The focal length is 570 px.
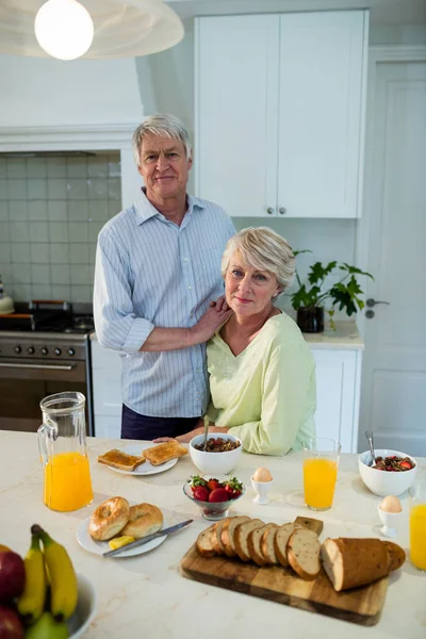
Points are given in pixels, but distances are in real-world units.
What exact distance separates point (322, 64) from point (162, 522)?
2.47m

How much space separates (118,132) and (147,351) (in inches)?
63.4

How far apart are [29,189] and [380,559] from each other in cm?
325

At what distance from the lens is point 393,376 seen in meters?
3.46

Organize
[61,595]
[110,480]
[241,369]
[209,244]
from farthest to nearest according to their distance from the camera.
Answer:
[209,244]
[241,369]
[110,480]
[61,595]

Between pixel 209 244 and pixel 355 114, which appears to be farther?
pixel 355 114

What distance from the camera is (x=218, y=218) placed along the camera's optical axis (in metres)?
2.23

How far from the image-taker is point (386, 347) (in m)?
3.45

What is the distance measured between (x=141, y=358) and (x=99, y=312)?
0.79 feet

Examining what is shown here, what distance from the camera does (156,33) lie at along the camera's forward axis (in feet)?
4.01

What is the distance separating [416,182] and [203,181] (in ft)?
4.07

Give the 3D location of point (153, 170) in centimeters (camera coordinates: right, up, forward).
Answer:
(-21, 52, 202)

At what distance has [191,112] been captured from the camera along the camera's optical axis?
10.6 feet

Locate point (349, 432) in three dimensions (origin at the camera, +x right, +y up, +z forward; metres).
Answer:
(0.70, -0.58, 2.96)

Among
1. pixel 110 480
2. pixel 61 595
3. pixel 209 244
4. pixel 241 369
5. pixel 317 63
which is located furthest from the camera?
pixel 317 63

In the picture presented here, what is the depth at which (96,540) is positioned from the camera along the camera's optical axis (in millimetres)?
1153

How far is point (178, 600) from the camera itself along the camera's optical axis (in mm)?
992

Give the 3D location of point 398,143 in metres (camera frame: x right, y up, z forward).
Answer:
(1.05, 1.00, 3.26)

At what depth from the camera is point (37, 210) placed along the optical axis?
3658 millimetres

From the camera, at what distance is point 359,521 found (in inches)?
48.9

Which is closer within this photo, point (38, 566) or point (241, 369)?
point (38, 566)

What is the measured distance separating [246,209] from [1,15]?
6.43 feet

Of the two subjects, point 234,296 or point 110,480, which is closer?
point 110,480
